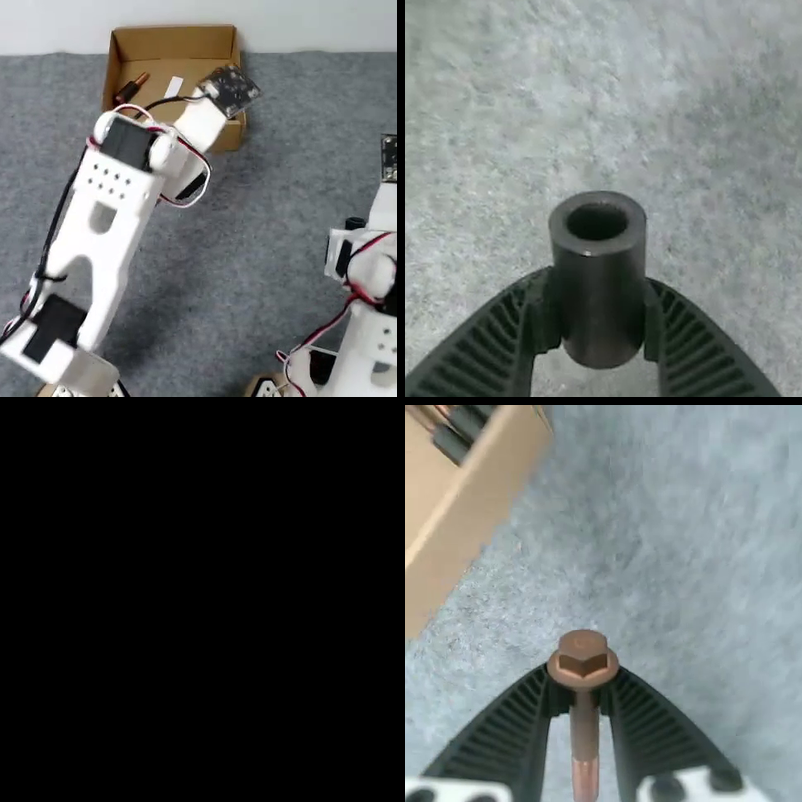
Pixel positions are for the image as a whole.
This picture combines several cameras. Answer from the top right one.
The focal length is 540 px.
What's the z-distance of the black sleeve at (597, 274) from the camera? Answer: about 11.3 centimeters
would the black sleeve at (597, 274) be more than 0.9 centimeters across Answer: yes
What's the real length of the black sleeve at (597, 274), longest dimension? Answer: about 4.3 centimeters
